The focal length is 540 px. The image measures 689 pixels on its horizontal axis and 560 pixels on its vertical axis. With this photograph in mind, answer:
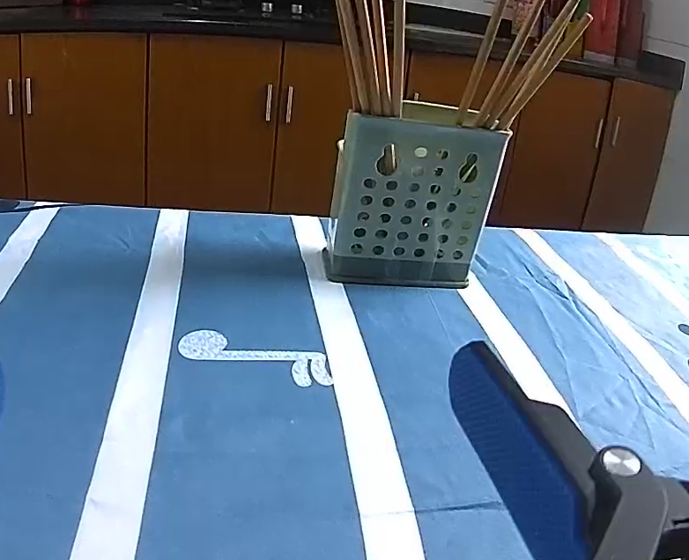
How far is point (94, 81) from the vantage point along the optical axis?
4.299ft

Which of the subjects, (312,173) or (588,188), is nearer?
(312,173)

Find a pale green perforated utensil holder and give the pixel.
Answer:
[417, 197]

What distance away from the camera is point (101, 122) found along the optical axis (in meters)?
1.375

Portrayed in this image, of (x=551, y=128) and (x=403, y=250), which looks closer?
(x=403, y=250)

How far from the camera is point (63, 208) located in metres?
0.487

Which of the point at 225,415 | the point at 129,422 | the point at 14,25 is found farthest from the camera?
the point at 14,25

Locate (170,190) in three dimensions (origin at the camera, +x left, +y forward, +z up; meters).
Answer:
(0.514, 1.532, 0.263)

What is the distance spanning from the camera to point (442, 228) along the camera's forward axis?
1.460 feet

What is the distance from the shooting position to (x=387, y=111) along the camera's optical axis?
0.382 metres

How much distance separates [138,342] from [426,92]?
1.408m

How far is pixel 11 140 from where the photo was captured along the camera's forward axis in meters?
1.330

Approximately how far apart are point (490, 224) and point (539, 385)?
5.048 feet

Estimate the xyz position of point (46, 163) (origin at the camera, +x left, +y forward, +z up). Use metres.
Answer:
(0.872, 1.394, 0.332)

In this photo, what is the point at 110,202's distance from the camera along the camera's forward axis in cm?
150.7

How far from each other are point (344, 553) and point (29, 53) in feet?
4.966

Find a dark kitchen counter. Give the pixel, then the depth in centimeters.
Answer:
[55, 24], 120.9 centimeters

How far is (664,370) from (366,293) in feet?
0.882

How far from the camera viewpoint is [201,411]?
0.295m
